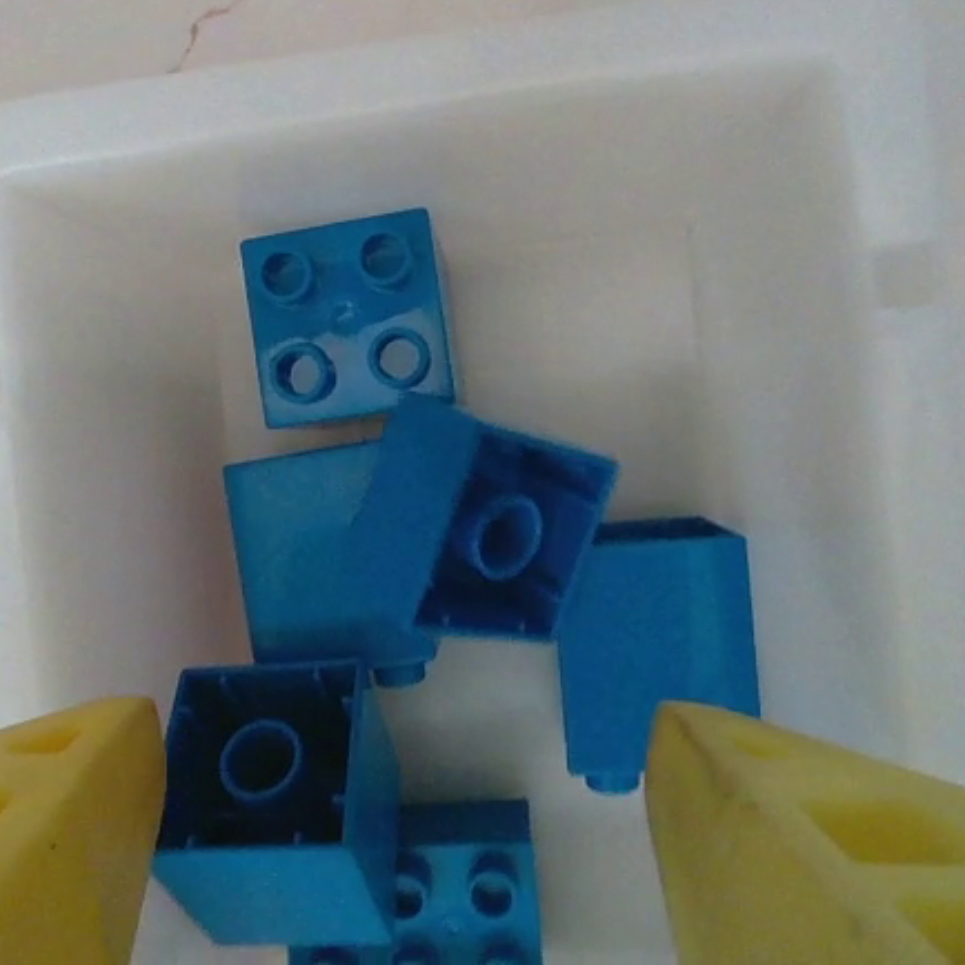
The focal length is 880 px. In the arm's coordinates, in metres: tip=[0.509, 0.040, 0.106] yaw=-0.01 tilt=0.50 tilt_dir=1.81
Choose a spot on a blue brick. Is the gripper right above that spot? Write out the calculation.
Blue brick: pixel (276, 843)
Where the gripper would land: (439, 657)
Offset right in the image ≈ -0.023 m
Offset up in the image ≈ -0.027 m
Image right, in the arm's axes = (cos(yaw), sin(yaw)) = (cos(-0.01), sin(-0.01)) = (1.000, -0.010)
Image up, in the arm's axes = (-sin(yaw), cos(yaw)) = (0.010, 1.000)
Move = offset right × image right + offset up × image up = -0.023 × (1.000, -0.010) + (-0.027) × (0.010, 1.000) = (-0.023, -0.027) m
New position = tip + move = (0.509, 0.040) + (-0.023, -0.027) = (0.486, 0.013) m
Length of the move = √((-0.023)² + (-0.027)²) = 0.035 m
Lined up (within 0.02 m)? 0.035 ≥ 0.02, so no
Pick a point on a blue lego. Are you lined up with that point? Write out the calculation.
Blue lego: pixel (345, 296)
Where the gripper would land: (439, 657)
Offset right in the image ≈ -0.016 m
Offset up in the image ≈ 0.056 m
Image right, in the arm's axes = (cos(yaw), sin(yaw)) = (cos(-0.01), sin(-0.01)) = (1.000, -0.010)
Image up, in the arm's axes = (-sin(yaw), cos(yaw)) = (0.010, 1.000)
Move = offset right × image right + offset up × image up = -0.016 × (1.000, -0.010) + 0.056 × (0.010, 1.000) = (-0.015, 0.056) m
New position = tip + move = (0.509, 0.040) + (-0.015, 0.056) = (0.494, 0.096) m
Length of the move = √((-0.015)² + 0.056²) = 0.058 m
Lined up (within 0.02 m)? 0.058 ≥ 0.02, so no
